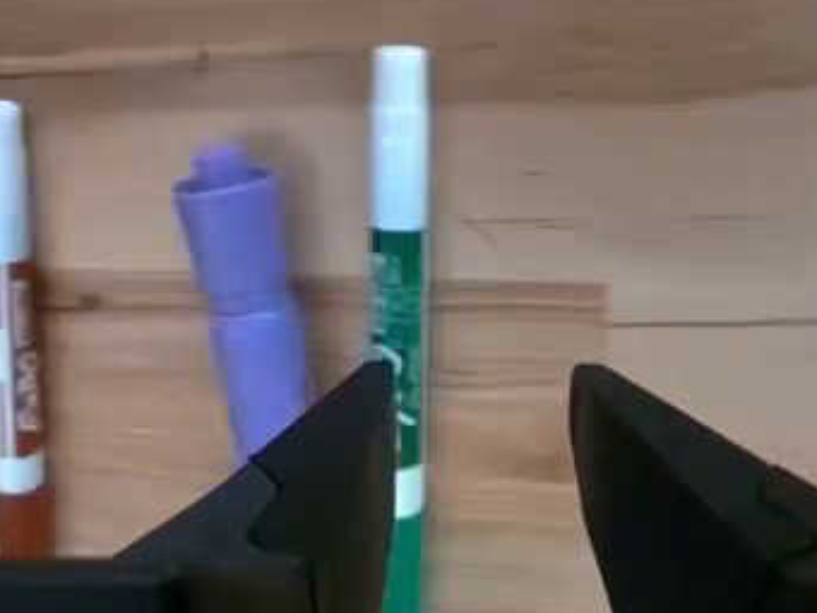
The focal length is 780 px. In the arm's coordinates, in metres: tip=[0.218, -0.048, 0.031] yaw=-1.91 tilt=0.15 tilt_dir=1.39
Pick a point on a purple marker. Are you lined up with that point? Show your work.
Purple marker: at (243, 299)
Going straight down, the gripper lands at: (512, 298)
Gap right in the image ≈ -0.047 m
Gap up in the image ≈ 0.004 m
Image right, in the arm's axes = (cos(yaw), sin(yaw)) = (cos(-1.91), sin(-1.91)) = (-0.333, -0.943)
Image up, in the arm's axes = (-sin(yaw), cos(yaw)) = (0.943, -0.333)
Move = gap right * image right + gap up * image up = -0.047 * (-0.333, -0.943) + 0.004 * (0.943, -0.333) = (0.019, 0.043) m
New position = tip + move = (0.218, -0.048) + (0.019, 0.043) = (0.237, -0.005) m
Distance to move = sqrt(0.019^2 + 0.043^2) = 0.047 m
Lined up (within 0.02 m)? 0.047 >= 0.02, so no
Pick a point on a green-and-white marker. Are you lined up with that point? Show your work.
Green-and-white marker: at (400, 332)
Going straight down, the gripper lands at: (512, 298)
Gap right in the image ≈ -0.020 m
Gap up in the image ≈ -0.004 m
Image right, in the arm's axes = (cos(yaw), sin(yaw)) = (cos(-1.91), sin(-1.91)) = (-0.333, -0.943)
Image up, in the arm's axes = (-sin(yaw), cos(yaw)) = (0.943, -0.333)
Move = gap right * image right + gap up * image up = -0.020 * (-0.333, -0.943) + (-0.004) * (0.943, -0.333) = (0.003, 0.020) m
New position = tip + move = (0.218, -0.048) + (0.003, 0.020) = (0.221, -0.028) m
Distance to move = sqrt(0.003^2 + 0.020^2) = 0.02022 m
Lined up (within 0.02 m)? 0.02022 >= 0.02, so no
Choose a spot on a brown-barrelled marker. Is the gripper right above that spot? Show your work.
Brown-barrelled marker: at (6, 320)
Going straight down, the gripper lands at: (512, 298)
Gap right in the image ≈ -0.105 m
Gap up in the image ≈ -0.011 m
Image right, in the arm's axes = (cos(yaw), sin(yaw)) = (cos(-1.91), sin(-1.91)) = (-0.333, -0.943)
Image up, in the arm's axes = (-sin(yaw), cos(yaw)) = (0.943, -0.333)
Move = gap right * image right + gap up * image up = -0.105 * (-0.333, -0.943) + (-0.011) * (0.943, -0.333) = (0.025, 0.103) m
New position = tip + move = (0.218, -0.048) + (0.025, 0.103) = (0.243, 0.055) m
Distance to move = sqrt(0.025^2 + 0.103^2) = 0.106 m
Lined up (within 0.02 m)? 0.106 >= 0.02, so no
